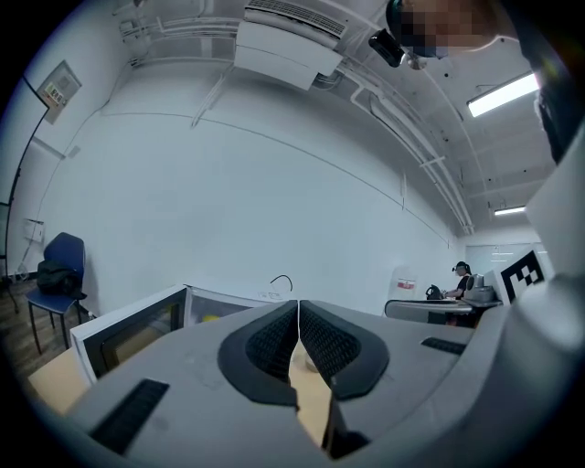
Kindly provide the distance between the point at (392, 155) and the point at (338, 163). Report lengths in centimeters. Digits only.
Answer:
120.0
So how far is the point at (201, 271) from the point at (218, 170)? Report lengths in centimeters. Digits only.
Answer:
70.5
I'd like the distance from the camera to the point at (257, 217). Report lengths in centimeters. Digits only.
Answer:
93.8
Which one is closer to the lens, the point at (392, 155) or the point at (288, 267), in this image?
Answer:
point at (288, 267)
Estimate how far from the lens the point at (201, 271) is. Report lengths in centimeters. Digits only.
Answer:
78.0
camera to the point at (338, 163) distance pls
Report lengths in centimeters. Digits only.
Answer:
123.5
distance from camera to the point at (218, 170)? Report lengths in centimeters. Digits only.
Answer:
85.9
